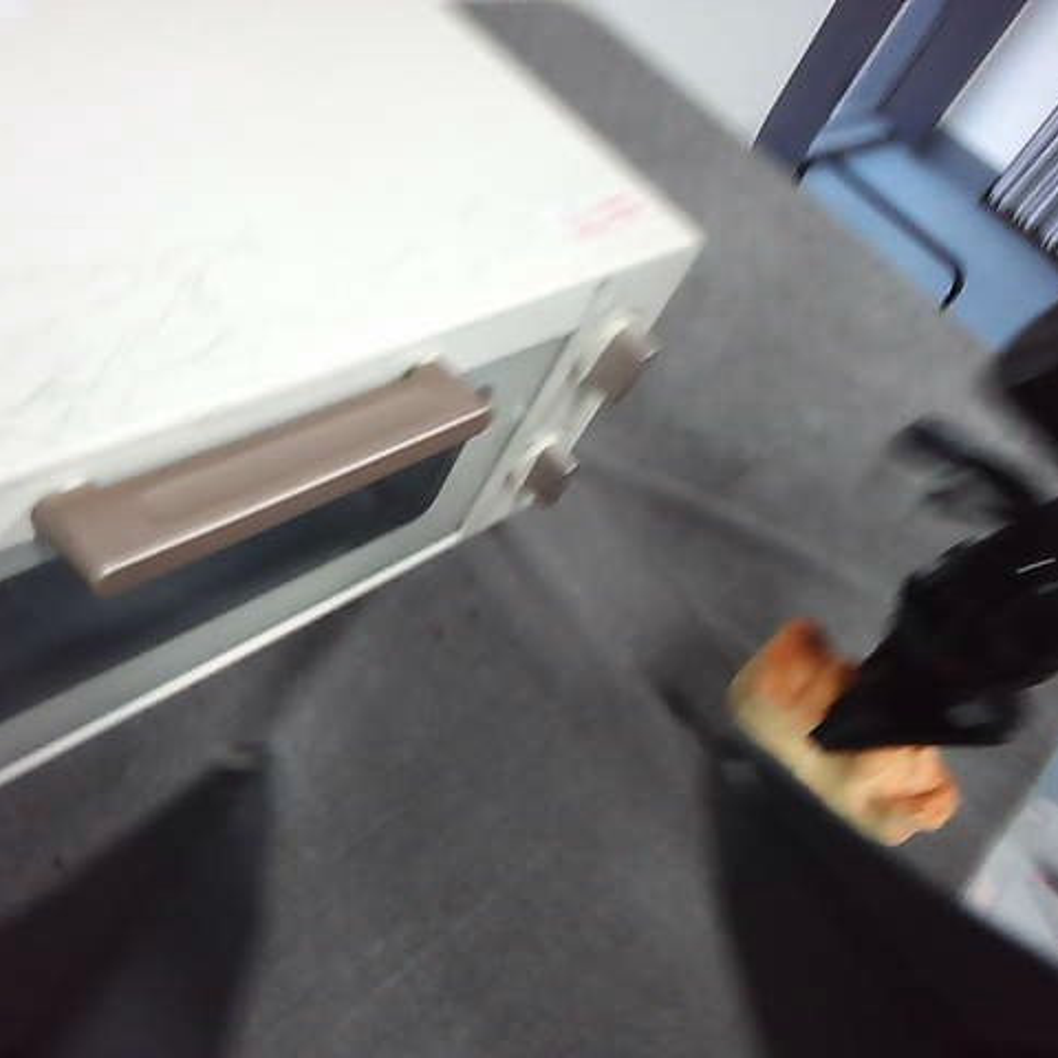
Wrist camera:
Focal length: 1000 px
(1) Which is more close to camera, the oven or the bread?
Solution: oven
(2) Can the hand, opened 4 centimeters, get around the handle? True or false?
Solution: True
